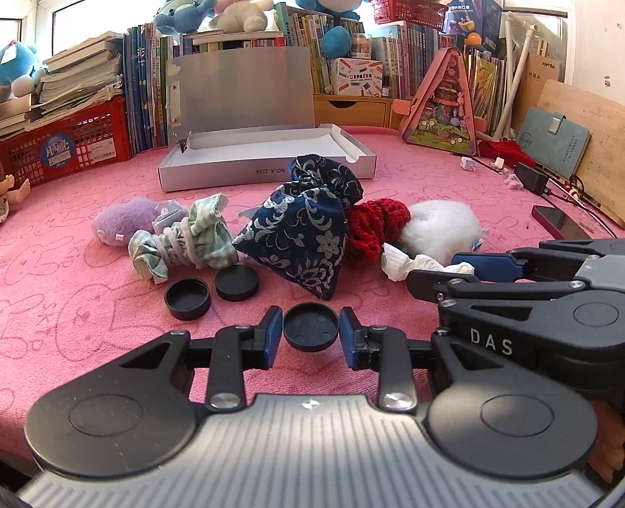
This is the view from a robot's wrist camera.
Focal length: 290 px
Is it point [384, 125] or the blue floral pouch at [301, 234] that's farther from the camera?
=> Point [384, 125] is further.
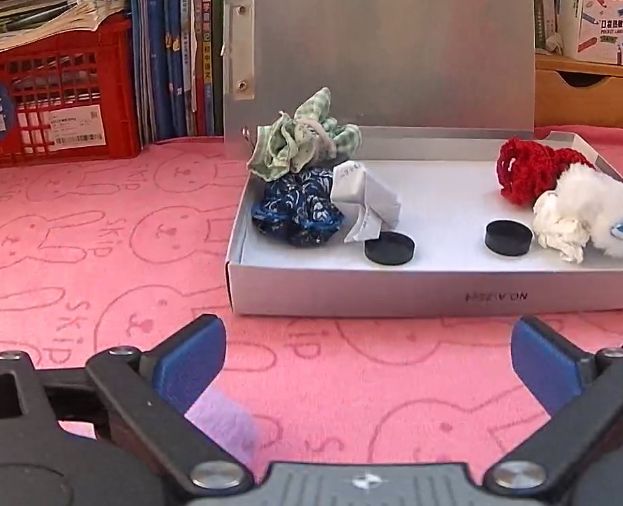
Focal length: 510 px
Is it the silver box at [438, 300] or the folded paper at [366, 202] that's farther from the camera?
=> The folded paper is further.
